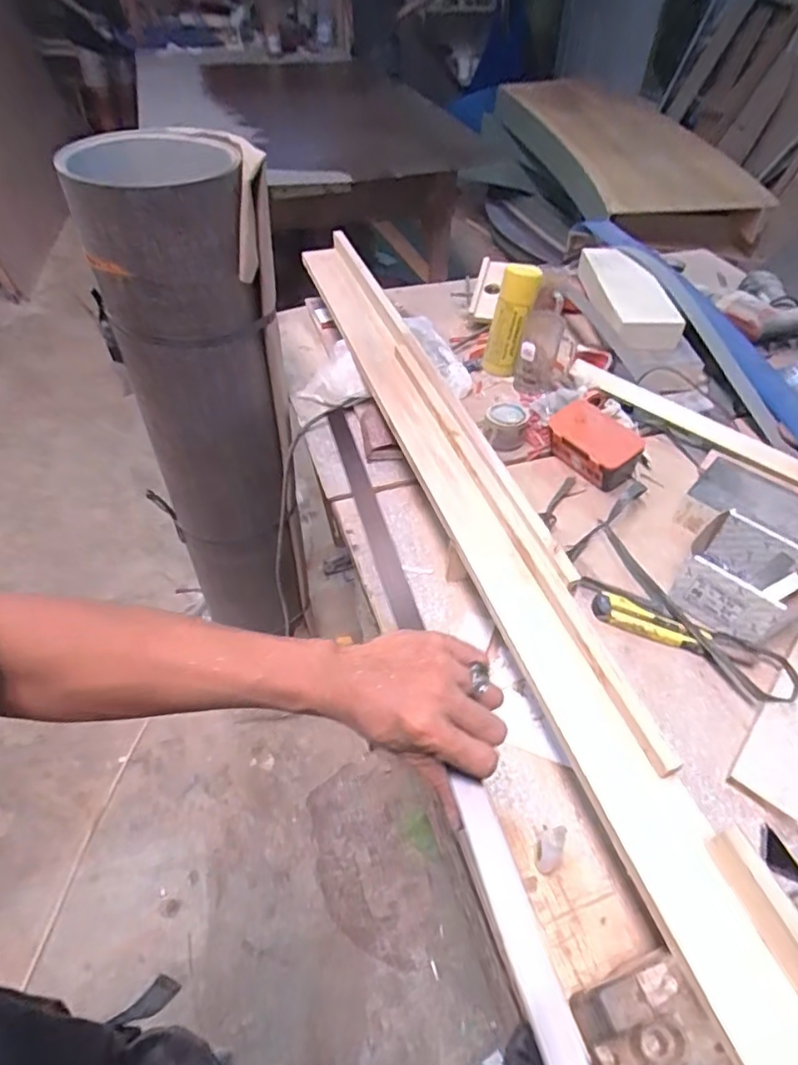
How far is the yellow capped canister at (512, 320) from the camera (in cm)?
110.8
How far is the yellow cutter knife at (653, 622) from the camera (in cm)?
77.9
